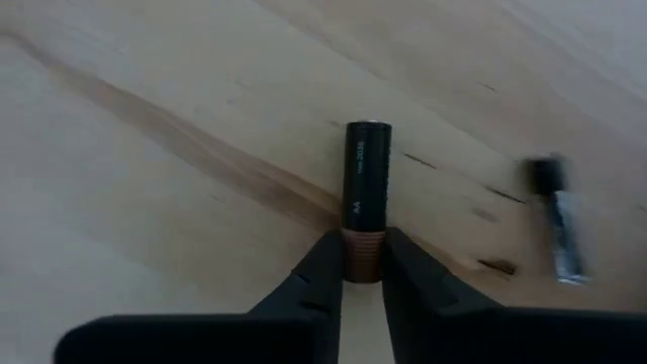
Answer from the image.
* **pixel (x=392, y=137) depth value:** 0.110 m
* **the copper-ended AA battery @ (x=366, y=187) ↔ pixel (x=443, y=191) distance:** 0.032 m
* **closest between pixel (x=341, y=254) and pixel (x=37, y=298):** Pixel (x=341, y=254)
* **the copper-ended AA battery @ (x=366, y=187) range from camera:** 0.096 m
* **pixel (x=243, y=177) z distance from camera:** 0.109 m
